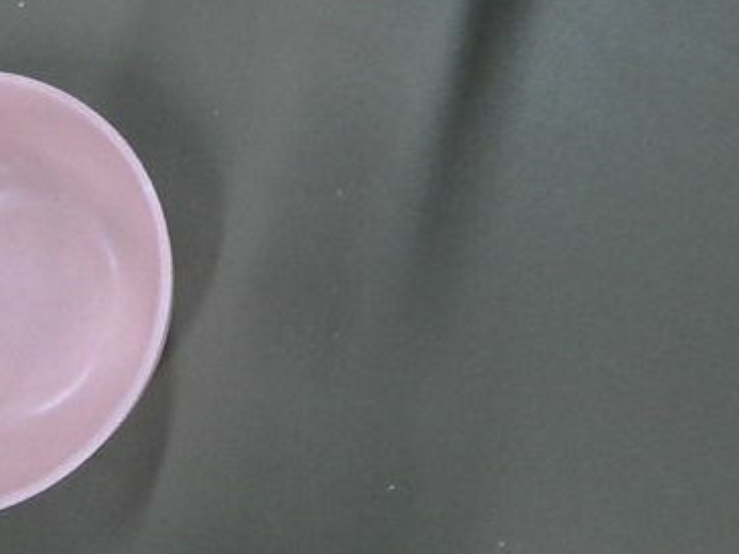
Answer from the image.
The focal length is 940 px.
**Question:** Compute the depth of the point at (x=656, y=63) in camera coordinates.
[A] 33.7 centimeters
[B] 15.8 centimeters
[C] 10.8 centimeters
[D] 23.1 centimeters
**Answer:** A

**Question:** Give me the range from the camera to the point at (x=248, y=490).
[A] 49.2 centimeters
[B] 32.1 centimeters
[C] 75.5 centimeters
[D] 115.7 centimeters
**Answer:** B

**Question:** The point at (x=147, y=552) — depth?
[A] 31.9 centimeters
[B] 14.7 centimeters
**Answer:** A

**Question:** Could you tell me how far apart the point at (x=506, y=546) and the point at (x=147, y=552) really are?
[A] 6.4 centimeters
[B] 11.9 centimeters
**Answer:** B

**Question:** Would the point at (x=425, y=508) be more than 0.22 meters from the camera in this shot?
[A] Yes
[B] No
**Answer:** A

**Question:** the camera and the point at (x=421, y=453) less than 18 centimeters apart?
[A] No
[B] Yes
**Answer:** A

